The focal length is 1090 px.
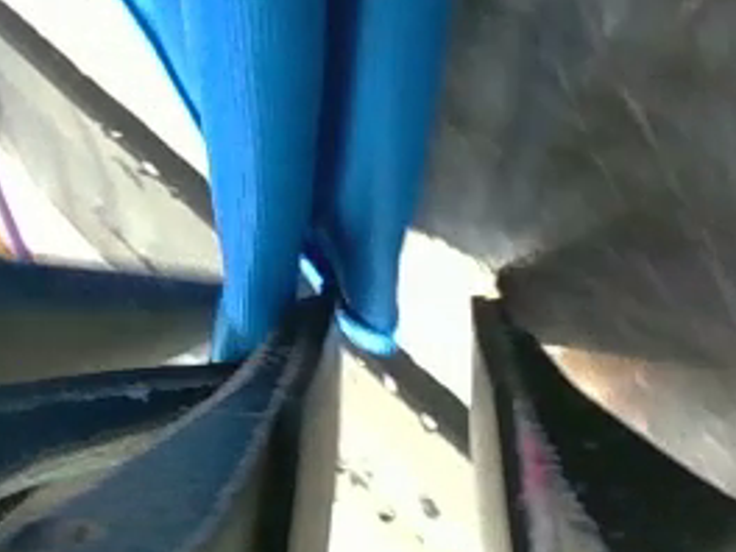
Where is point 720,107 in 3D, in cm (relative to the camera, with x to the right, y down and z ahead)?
(2.8, -1.4, 8.5)

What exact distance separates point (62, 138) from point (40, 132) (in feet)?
0.087

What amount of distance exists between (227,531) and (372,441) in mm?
172

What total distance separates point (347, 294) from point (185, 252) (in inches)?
6.14

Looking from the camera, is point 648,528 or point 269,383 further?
point 269,383

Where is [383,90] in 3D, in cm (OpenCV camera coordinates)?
(0.2, -1.9, 10.8)

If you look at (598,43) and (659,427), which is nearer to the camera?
(598,43)

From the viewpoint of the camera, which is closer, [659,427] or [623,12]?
[623,12]

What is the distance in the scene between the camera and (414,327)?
18.5cm

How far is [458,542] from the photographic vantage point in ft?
0.806

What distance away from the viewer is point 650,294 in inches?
4.49

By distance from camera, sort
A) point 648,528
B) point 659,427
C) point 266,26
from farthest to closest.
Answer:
point 659,427
point 266,26
point 648,528

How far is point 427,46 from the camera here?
10.4cm

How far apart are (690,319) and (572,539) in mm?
36

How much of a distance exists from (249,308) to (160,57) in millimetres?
60

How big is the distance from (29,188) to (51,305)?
0.341 m

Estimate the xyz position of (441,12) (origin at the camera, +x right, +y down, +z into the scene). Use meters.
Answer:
(0.007, -0.025, 0.102)

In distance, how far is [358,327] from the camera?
15.5cm

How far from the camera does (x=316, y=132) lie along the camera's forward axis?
0.381 feet

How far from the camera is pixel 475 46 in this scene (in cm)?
10.9

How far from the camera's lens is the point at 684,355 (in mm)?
117

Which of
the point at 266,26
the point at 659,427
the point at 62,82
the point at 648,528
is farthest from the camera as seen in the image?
the point at 62,82

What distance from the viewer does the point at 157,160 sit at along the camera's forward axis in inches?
10.37
